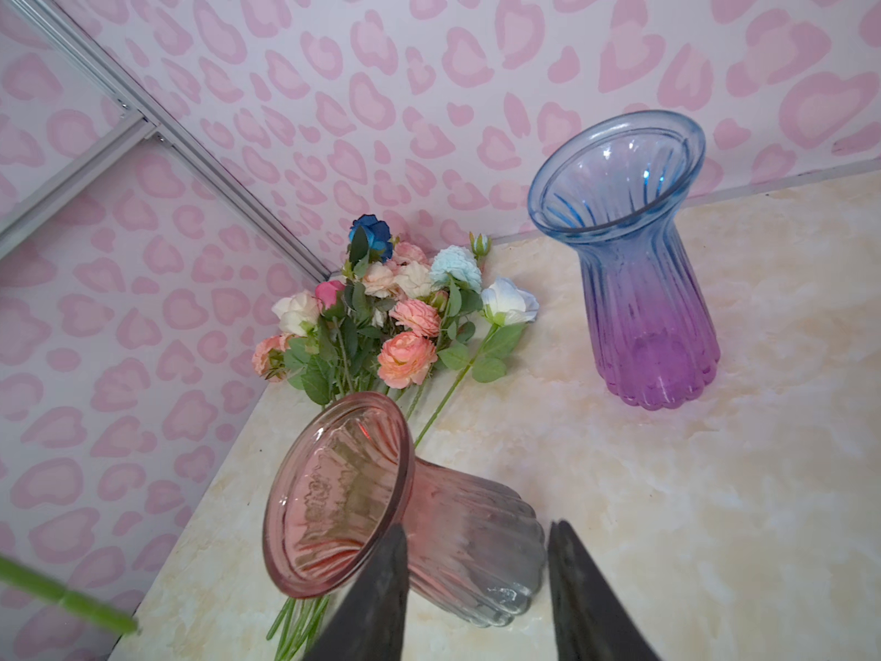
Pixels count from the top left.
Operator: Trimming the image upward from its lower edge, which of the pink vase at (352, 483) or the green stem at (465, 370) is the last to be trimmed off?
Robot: the green stem
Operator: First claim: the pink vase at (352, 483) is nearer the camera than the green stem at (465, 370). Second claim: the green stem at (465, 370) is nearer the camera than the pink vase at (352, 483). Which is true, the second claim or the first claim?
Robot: the first claim
